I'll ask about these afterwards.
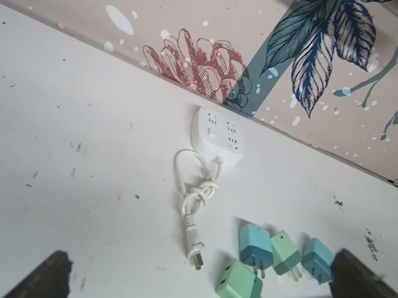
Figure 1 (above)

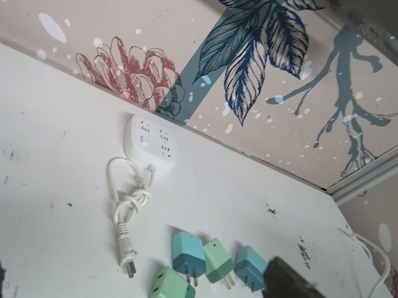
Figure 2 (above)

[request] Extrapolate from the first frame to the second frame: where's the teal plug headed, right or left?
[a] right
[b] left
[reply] b
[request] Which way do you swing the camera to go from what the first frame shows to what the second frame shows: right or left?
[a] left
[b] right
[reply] b
